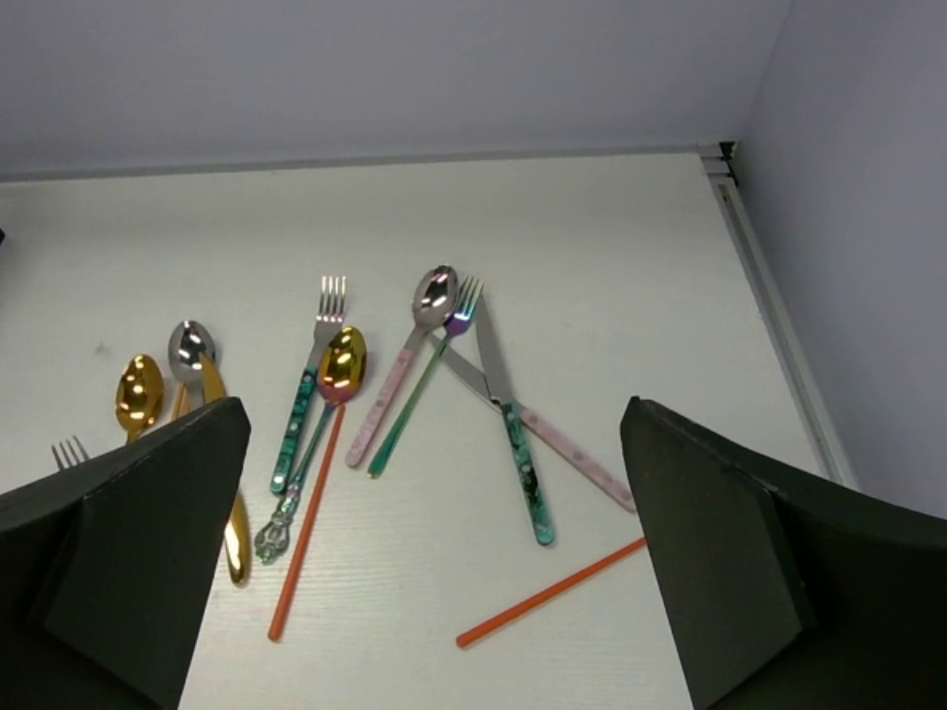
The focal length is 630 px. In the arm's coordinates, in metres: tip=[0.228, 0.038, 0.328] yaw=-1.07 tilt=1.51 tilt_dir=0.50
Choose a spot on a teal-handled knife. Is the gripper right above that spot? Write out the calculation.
Teal-handled knife: pixel (515, 422)
Going straight down, the gripper lands at: (465, 662)
Offset right in the picture ≈ 0.046 m
Offset up in the picture ≈ 0.170 m
Picture right, in the arm's axes = (cos(yaw), sin(yaw)) = (cos(-1.07), sin(-1.07)) = (0.480, -0.877)
Picture up, in the arm's axes = (-sin(yaw), cos(yaw)) = (0.877, 0.480)
Move = offset right × picture right + offset up × picture up = 0.046 × (0.480, -0.877) + 0.170 × (0.877, 0.480) = (0.171, 0.041) m
New position = tip + move = (0.228, 0.038) + (0.171, 0.041) = (0.399, 0.079) m
Distance to move = √(0.171² + 0.041²) = 0.176 m
Lined up (within 0.02 m)? 0.176 ≥ 0.02, so no
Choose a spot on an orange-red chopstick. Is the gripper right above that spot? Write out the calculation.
Orange-red chopstick: pixel (551, 594)
Going straight down, the gripper lands at: (465, 662)
Offset right in the picture ≈ 0.060 m
Offset up in the picture ≈ 0.041 m
Picture right, in the arm's axes = (cos(yaw), sin(yaw)) = (cos(-1.07), sin(-1.07)) = (0.480, -0.877)
Picture up, in the arm's axes = (-sin(yaw), cos(yaw)) = (0.877, 0.480)
Move = offset right × picture right + offset up × picture up = 0.060 × (0.480, -0.877) + 0.041 × (0.877, 0.480) = (0.065, -0.033) m
New position = tip + move = (0.228, 0.038) + (0.065, -0.033) = (0.293, 0.005) m
Distance to move = √(0.065² + (-0.033)²) = 0.073 m
Lined up (within 0.02 m)? 0.073 ≥ 0.02, so no
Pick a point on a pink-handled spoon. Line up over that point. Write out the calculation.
Pink-handled spoon: pixel (400, 371)
Going straight down, the gripper lands at: (465, 662)
Offset right in the picture ≈ -0.049 m
Offset up in the picture ≈ 0.225 m
Picture right, in the arm's axes = (cos(yaw), sin(yaw)) = (cos(-1.07), sin(-1.07)) = (0.480, -0.877)
Picture up, in the arm's axes = (-sin(yaw), cos(yaw)) = (0.877, 0.480)
Move = offset right × picture right + offset up × picture up = -0.049 × (0.480, -0.877) + 0.225 × (0.877, 0.480) = (0.174, 0.151) m
New position = tip + move = (0.228, 0.038) + (0.174, 0.151) = (0.402, 0.189) m
Distance to move = √(0.174² + 0.151²) = 0.230 m
Lined up before moving (within 0.02 m)? 0.230 ≥ 0.02, so no
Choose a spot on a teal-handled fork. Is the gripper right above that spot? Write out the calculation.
Teal-handled fork: pixel (309, 382)
Going straight down, the gripper lands at: (465, 662)
Offset right in the picture ≈ -0.127 m
Offset up in the picture ≈ 0.216 m
Picture right, in the arm's axes = (cos(yaw), sin(yaw)) = (cos(-1.07), sin(-1.07)) = (0.480, -0.877)
Picture up, in the arm's axes = (-sin(yaw), cos(yaw)) = (0.877, 0.480)
Move = offset right × picture right + offset up × picture up = -0.127 × (0.480, -0.877) + 0.216 × (0.877, 0.480) = (0.128, 0.215) m
New position = tip + move = (0.228, 0.038) + (0.128, 0.215) = (0.356, 0.253) m
Distance to move = √(0.128² + 0.215²) = 0.250 m
Lined up (within 0.02 m)? 0.250 ≥ 0.02, so no
